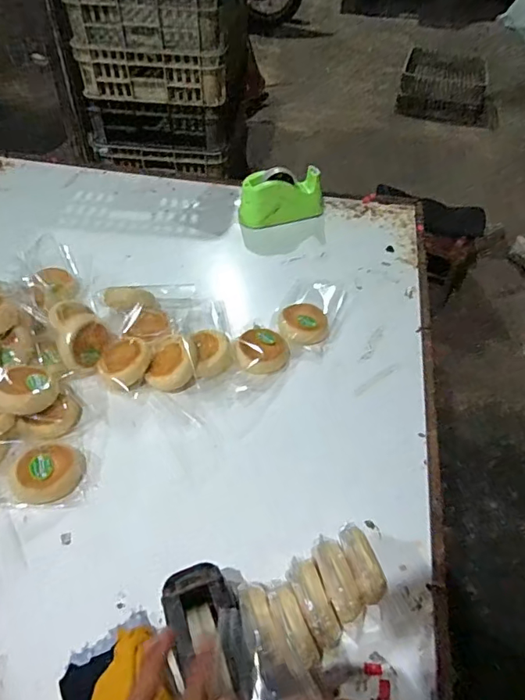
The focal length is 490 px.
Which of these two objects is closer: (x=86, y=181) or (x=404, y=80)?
(x=86, y=181)

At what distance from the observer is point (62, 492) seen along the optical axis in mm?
694

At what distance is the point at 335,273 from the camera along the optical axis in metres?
1.07

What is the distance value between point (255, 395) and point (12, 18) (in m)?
2.00

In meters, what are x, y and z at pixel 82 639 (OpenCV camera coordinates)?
(-0.215, 0.346, 0.589)

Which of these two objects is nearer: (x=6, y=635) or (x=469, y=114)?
(x=6, y=635)

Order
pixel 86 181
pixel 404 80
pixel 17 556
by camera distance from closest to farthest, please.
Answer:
pixel 17 556 < pixel 86 181 < pixel 404 80

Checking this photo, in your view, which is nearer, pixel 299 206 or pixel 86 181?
pixel 299 206

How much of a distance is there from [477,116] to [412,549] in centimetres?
228.3

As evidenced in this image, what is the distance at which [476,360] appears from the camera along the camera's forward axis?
1260mm

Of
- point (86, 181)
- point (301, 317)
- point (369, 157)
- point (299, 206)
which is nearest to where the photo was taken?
point (301, 317)

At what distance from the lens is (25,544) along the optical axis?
0.65m

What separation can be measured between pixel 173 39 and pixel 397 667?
4.598ft

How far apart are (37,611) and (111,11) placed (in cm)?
132.6

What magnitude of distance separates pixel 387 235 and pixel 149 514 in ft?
2.68

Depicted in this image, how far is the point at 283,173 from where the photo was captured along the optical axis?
1138 mm

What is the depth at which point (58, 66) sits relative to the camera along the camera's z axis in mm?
1424

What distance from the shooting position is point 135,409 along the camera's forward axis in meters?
0.79

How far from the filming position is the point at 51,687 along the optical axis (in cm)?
55.7

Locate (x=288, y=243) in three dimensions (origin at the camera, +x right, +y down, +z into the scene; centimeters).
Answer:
(6.1, -24.8, 114.6)

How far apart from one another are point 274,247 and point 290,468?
22.53 inches

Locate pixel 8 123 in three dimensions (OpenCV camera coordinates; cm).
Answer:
(-112.7, -100.2, 218.4)

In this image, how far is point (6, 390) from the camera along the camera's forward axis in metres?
0.72
